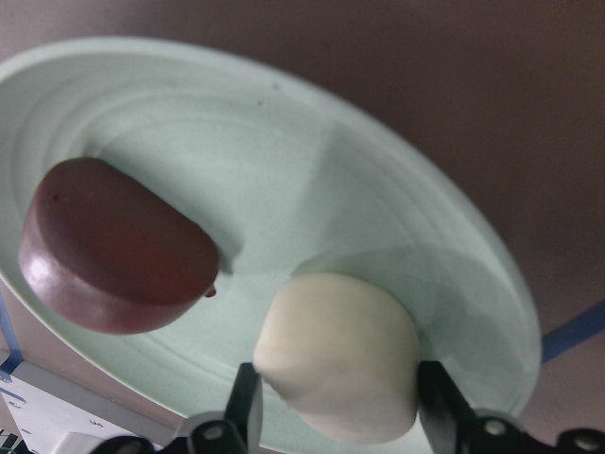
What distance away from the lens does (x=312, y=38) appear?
102 mm

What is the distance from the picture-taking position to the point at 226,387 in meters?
0.222

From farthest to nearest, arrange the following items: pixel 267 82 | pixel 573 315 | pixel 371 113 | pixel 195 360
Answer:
pixel 195 360, pixel 573 315, pixel 371 113, pixel 267 82

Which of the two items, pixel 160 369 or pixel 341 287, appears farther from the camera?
pixel 160 369

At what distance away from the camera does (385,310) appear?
0.140 meters

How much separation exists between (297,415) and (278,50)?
16.7cm

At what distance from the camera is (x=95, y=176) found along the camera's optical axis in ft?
0.453

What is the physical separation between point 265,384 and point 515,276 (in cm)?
15.2

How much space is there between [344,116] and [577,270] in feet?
0.281

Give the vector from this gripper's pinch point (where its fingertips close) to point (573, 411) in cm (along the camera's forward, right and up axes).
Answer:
(0.8, 9.1, -1.3)

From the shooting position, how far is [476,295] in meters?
0.126

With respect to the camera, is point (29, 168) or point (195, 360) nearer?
point (29, 168)

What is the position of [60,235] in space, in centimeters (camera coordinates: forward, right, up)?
(12.6, -7.1, -0.3)

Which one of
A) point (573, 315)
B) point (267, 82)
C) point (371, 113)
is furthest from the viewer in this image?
point (573, 315)

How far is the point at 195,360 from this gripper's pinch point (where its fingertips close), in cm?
9.1

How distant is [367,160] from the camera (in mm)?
114

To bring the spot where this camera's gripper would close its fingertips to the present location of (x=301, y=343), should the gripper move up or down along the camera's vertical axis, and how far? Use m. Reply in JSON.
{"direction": "up", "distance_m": 0.023}

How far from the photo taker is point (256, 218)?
144 mm

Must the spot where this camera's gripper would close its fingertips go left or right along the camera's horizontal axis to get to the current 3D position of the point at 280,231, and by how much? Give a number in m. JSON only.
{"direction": "left", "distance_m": 0.021}

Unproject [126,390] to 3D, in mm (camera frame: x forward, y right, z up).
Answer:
(304, -126, -114)

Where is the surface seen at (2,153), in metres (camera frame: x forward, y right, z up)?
(0.140, -0.098, 0.023)

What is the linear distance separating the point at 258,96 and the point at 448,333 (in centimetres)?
9.7

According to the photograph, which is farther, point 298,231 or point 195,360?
point 195,360

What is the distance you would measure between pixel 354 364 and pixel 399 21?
0.299ft

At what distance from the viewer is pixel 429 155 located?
114mm

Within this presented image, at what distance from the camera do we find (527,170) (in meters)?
0.108

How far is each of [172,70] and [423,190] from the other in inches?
2.72
